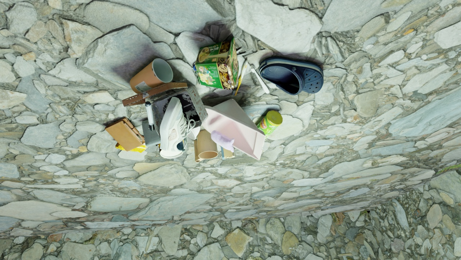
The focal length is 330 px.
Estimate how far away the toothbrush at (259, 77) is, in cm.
112.8
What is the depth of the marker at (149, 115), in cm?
101.8
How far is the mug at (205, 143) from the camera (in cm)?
142.9
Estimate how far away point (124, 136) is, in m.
1.267
